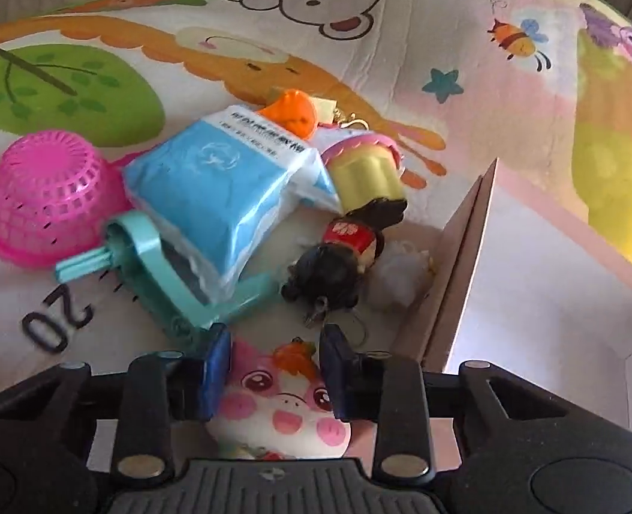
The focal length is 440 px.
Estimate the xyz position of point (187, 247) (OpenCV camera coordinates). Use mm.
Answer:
(-53, -4, 180)

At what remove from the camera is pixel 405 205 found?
25.5cm

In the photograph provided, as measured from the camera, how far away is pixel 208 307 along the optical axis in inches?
6.98

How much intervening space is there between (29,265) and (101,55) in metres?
0.223

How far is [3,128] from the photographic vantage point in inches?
8.38

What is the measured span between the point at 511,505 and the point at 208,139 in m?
0.196

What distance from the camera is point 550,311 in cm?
30.0

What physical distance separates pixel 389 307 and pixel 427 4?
429 mm

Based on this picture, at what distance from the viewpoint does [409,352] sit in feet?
0.582

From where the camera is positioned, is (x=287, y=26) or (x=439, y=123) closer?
(x=439, y=123)

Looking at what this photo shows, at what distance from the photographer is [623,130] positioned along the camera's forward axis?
0.384 metres

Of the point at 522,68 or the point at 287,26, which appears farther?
the point at 287,26

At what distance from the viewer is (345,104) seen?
16.66 inches

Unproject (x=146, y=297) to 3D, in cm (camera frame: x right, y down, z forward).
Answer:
(-7.0, 1.8, 17.7)

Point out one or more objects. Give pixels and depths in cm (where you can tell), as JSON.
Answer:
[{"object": "open cardboard box", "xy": [537, 304], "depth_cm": 30.1}, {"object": "yellow-and-pink toy cup", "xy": [369, 178], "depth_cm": 25.1}, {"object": "teal clip", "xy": [147, 268], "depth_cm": 17.0}, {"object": "blue packet", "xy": [219, 184], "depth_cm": 19.2}, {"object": "pink plush toy", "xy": [279, 418]}, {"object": "dark-haired doll keychain", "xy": [333, 262], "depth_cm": 20.8}]

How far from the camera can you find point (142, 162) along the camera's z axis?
188 millimetres

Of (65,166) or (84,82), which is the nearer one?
(65,166)

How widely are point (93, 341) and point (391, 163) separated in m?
0.190
